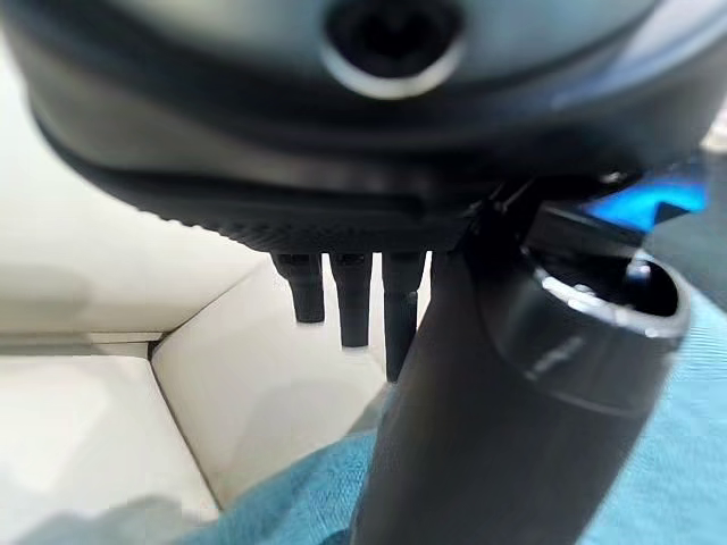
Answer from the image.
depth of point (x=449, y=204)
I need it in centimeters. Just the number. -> 6.7
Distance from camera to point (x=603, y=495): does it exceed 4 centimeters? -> Yes
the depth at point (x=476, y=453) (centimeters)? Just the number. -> 7.4
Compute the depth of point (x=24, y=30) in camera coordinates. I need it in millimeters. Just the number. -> 44
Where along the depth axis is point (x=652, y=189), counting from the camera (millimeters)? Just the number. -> 61
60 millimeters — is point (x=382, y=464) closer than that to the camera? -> No
